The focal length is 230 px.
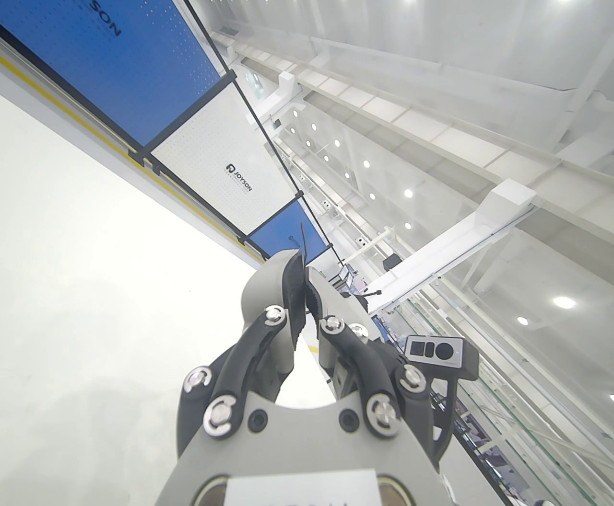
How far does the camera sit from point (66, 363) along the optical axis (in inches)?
6.26

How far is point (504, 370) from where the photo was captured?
4633 millimetres

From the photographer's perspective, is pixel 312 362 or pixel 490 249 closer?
pixel 312 362

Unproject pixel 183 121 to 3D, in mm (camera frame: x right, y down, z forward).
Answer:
(-927, -1145, 1712)

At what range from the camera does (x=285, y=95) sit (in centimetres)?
525.7

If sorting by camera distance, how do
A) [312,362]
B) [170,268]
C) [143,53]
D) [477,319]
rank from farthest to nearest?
1. [477,319]
2. [143,53]
3. [312,362]
4. [170,268]

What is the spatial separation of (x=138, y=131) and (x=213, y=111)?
2.062 feet

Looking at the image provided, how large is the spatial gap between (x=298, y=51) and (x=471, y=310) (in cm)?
714.6

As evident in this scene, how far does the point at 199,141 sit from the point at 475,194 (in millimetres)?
3999

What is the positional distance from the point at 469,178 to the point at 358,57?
9.795 ft

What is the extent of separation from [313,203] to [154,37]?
197.63 inches

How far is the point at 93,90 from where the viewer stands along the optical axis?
56.51 inches

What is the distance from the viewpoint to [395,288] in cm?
331.6

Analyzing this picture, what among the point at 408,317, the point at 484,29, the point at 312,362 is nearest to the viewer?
the point at 312,362

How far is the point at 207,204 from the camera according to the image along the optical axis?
2360 mm

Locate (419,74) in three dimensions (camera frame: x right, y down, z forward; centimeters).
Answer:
(181.8, -294.0, 326.3)

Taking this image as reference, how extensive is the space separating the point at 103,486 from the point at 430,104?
4796 millimetres

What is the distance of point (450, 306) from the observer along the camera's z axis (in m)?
5.256

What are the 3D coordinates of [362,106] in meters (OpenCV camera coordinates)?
(1.189, -3.061, 4.139)

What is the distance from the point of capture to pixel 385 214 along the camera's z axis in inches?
224.07

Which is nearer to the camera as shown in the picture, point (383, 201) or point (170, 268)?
point (170, 268)

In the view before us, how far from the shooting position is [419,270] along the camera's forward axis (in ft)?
10.260

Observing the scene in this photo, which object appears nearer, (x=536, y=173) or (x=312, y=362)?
(x=312, y=362)
